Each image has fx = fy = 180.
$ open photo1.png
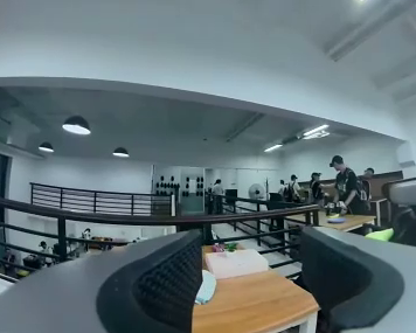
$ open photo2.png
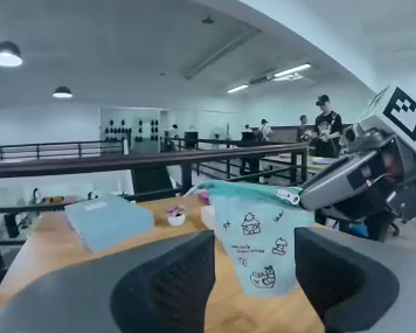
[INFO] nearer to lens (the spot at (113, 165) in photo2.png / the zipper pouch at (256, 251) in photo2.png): zipper pouch at (256, 251) in photo2.png
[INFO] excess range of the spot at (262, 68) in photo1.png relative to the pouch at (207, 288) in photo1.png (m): 1.0
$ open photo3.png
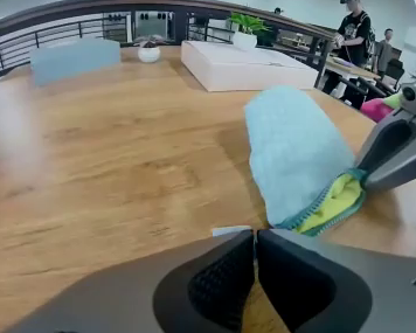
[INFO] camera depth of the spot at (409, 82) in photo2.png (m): 2.1
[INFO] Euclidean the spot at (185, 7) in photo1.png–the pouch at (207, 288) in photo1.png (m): 2.6
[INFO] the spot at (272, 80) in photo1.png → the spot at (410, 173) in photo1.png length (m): 4.3
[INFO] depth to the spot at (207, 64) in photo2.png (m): 4.5
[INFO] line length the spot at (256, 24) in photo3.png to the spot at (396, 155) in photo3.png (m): 0.4
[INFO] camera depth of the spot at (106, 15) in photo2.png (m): 2.5
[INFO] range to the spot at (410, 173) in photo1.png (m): 2.5
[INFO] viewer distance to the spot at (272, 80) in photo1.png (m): 1.8
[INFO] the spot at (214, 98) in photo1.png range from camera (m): 1.7
